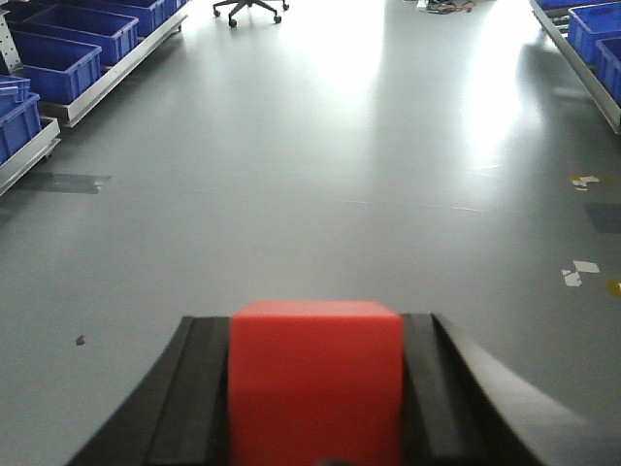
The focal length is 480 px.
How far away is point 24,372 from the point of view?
130.9 cm

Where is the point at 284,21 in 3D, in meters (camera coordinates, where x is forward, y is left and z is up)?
(3.775, 0.197, 1.525)

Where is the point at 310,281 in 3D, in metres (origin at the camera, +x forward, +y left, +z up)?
(1.557, -0.003, -0.212)

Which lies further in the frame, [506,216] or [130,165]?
[130,165]

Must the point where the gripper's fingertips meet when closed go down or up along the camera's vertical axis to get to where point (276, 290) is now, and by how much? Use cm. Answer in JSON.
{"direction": "down", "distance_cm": 20.9}

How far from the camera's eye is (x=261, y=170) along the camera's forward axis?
2.104 m

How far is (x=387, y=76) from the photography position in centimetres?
287.5

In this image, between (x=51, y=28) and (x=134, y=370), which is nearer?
(x=134, y=370)

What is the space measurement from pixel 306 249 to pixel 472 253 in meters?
0.564

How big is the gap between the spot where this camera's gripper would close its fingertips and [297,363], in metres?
0.026

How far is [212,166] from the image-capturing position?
2.146 m

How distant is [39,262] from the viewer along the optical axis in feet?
5.449

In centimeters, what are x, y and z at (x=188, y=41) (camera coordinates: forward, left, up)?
(349.0, 87.7, 126.8)

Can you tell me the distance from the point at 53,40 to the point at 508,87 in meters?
2.344

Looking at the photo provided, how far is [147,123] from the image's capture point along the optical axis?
2487 millimetres

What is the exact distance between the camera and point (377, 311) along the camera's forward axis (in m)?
0.096

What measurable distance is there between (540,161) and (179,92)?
1.957 m

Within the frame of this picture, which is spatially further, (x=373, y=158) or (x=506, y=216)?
(x=373, y=158)

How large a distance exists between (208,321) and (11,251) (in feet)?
6.263

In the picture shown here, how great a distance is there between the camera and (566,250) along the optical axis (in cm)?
160.9

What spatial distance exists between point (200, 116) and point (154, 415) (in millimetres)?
2585

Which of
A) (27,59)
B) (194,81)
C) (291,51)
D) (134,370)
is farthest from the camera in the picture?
(291,51)

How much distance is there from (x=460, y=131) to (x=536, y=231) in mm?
762

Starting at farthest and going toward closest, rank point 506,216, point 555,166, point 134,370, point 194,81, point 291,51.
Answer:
point 291,51 > point 194,81 > point 555,166 > point 506,216 > point 134,370

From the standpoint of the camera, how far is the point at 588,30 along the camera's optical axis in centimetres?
222.7

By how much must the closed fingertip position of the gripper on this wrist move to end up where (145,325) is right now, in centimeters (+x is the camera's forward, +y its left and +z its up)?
(130.9, 49.0, -29.6)

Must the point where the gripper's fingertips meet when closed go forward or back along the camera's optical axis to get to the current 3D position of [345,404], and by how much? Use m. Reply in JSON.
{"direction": "back", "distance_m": 0.021}
